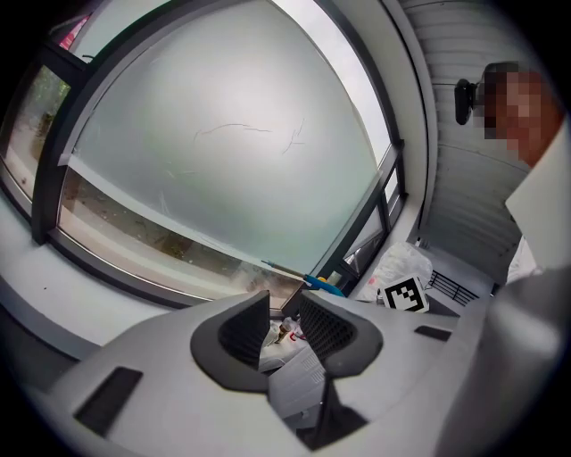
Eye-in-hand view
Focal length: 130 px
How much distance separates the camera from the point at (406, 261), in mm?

I'd say 467 mm.

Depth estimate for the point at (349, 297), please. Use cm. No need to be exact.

I'd estimate 159 cm.

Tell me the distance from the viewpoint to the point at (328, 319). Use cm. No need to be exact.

7 cm, roughly.

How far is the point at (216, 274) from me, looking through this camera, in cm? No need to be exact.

Looks like 99 cm.

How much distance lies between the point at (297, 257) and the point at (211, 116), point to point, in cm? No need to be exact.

Roughly 92 cm in a straight line.

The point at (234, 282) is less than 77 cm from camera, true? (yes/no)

No.

